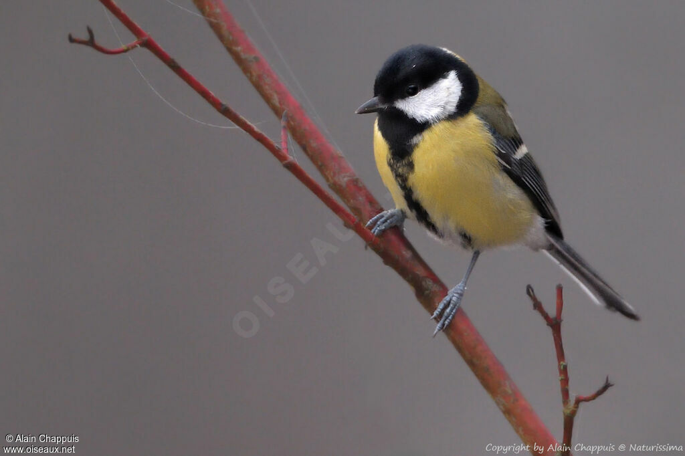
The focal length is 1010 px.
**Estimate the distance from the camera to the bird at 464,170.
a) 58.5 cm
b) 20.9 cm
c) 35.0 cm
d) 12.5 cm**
c)

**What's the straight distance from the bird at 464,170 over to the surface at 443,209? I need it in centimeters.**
1.6 cm

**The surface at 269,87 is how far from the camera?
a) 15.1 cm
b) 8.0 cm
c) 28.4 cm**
c)

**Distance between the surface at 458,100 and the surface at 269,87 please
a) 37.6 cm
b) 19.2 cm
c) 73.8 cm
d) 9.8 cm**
d)

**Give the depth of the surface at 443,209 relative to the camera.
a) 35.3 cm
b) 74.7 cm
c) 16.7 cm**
a)

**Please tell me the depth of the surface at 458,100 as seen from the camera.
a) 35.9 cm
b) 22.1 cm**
a)

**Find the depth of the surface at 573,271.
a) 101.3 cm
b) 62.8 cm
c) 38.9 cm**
c)

